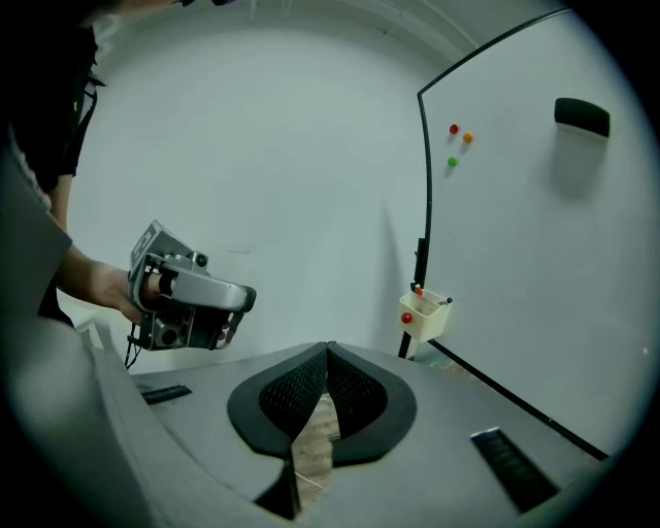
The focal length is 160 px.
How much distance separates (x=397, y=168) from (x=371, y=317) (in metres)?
0.937

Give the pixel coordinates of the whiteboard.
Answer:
[536, 257]

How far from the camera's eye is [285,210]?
674mm

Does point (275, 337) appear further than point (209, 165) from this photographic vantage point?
Yes

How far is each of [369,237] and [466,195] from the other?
1.821 ft

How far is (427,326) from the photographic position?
0.343 m

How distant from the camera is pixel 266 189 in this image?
0.631 metres

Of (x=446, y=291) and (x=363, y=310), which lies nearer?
(x=446, y=291)

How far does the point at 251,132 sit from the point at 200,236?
537 mm

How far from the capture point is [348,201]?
763 mm

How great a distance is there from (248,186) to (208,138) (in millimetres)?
331

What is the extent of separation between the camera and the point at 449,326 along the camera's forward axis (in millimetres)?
355

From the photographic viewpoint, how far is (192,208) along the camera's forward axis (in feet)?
1.753

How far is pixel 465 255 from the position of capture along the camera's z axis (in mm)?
317

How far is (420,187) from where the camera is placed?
904mm

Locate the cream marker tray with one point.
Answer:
(425, 314)

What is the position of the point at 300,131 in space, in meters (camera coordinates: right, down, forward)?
(-0.151, -0.654, 0.624)

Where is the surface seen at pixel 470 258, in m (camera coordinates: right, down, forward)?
(0.338, -0.014, 0.304)

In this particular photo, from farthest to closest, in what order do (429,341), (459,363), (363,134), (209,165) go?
(363,134) > (209,165) > (429,341) > (459,363)

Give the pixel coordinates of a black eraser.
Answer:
[584, 117]
